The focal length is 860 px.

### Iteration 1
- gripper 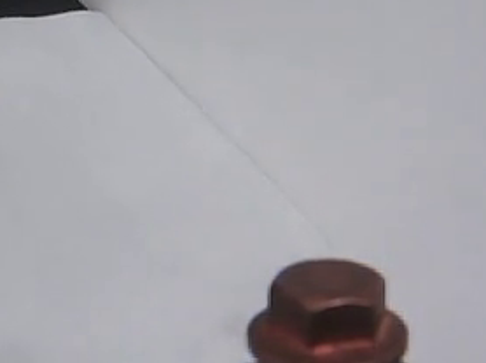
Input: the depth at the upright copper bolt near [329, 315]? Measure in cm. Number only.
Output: 10.2
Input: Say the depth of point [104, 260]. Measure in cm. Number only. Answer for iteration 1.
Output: 55.3
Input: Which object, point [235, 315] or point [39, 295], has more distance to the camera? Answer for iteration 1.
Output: point [235, 315]

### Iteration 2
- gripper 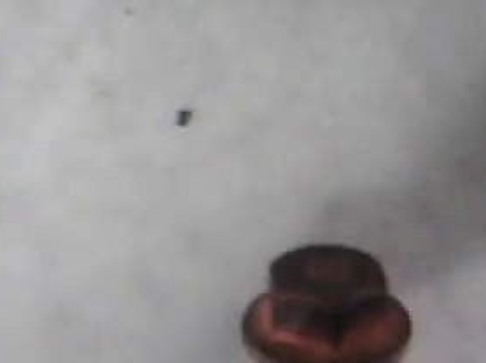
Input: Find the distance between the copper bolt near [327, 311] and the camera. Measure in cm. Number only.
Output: 9.9
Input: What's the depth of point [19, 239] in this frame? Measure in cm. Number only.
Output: 11.4
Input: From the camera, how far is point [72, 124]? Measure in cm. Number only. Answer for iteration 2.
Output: 10.8
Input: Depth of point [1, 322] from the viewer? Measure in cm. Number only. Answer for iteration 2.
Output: 11.8
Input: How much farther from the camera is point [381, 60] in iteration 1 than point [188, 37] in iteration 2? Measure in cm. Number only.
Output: 52.6
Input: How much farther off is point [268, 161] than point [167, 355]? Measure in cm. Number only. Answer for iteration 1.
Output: 17.7
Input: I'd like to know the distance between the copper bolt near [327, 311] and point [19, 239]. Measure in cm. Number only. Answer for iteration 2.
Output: 4.1
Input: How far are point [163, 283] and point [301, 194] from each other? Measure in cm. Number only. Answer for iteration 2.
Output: 2.2
